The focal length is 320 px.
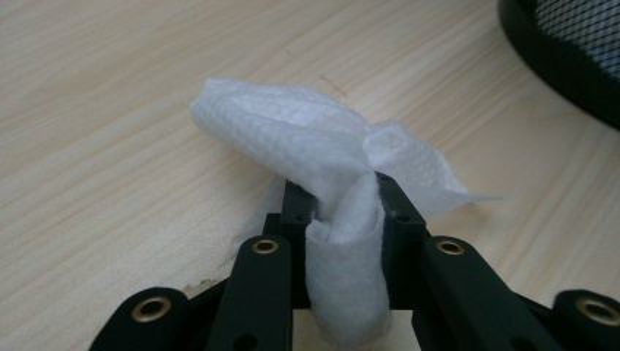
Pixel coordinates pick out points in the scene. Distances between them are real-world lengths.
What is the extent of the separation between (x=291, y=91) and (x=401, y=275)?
0.252 ft

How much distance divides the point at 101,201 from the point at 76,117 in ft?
0.163

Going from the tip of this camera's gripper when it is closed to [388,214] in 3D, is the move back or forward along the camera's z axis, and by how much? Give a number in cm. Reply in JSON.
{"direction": "back", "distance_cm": 3.4}

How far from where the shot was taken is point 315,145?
9.4 centimetres

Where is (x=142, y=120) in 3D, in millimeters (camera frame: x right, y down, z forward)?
(-78, -26, 146)

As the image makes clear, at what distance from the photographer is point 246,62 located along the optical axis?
16.5cm

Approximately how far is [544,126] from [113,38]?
8.89 inches

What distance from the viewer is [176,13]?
18.5cm

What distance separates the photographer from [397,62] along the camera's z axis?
166mm

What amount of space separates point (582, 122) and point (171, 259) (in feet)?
0.618

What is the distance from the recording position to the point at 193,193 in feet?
0.420

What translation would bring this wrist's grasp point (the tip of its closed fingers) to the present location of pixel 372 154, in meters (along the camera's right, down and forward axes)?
(0.013, -0.015, 0.003)

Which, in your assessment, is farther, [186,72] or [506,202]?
[186,72]

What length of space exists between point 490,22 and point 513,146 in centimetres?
8.8

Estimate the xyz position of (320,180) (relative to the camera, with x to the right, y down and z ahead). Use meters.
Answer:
(0.003, 0.001, 0.090)

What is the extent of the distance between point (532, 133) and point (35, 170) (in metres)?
0.218

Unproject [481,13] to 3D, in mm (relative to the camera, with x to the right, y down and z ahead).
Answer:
(101, -96, 186)

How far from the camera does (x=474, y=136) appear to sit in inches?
5.61

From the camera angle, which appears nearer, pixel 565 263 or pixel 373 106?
pixel 565 263

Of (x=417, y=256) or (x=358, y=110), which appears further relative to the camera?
(x=358, y=110)

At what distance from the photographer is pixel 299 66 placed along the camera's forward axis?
164mm

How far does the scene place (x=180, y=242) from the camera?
11.8cm

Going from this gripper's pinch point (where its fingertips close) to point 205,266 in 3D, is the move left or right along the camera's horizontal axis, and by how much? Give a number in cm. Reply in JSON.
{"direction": "left", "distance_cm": 4.7}

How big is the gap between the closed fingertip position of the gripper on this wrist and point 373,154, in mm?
21

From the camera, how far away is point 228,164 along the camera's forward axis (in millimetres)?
135

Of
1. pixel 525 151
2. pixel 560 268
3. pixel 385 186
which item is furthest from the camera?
pixel 525 151

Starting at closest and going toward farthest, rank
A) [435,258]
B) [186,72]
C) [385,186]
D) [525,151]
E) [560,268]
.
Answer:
[435,258] → [385,186] → [560,268] → [525,151] → [186,72]
